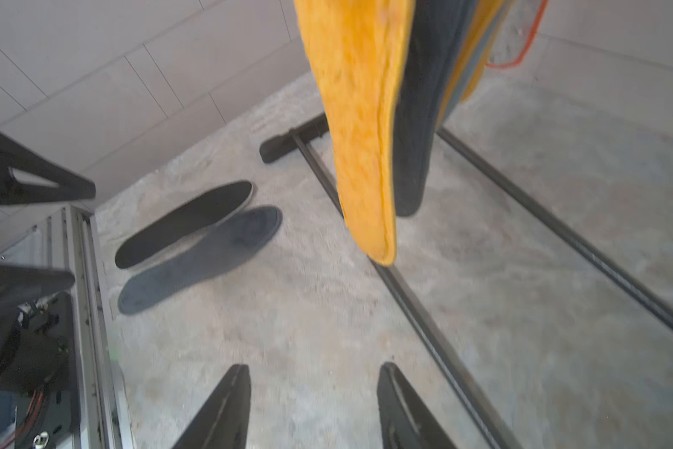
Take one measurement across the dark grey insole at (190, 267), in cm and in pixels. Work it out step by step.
Actual span ≈ 26.7 cm
Opposite edges: (119, 311), (281, 214)
Span in pixels = √((281 − 119)² + (311 − 214)²) = 189 px
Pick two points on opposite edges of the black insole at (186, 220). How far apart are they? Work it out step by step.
Actual span ≈ 24.8 cm
Opposite edges: (115, 259), (252, 185)
Span in pixels = √((252 − 115)² + (259 − 185)²) = 156 px
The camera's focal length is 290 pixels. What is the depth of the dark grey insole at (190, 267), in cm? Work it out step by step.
Distance from the camera = focal length × actual span / span in pixels = 290 × 26.7 / 189 = 41.0 cm
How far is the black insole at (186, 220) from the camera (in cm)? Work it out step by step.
Distance from the camera = focal length × actual span / span in pixels = 290 × 24.8 / 156 = 46.1 cm
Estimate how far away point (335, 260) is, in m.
0.378
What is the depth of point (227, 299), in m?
0.386
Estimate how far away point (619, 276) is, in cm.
28.8
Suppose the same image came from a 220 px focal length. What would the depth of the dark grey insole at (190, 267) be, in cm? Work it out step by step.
Distance from the camera = focal length × actual span / span in pixels = 220 × 26.7 / 189 = 31.1 cm
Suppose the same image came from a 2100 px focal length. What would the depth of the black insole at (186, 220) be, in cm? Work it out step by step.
Distance from the camera = focal length × actual span / span in pixels = 2100 × 24.8 / 156 = 333.8 cm
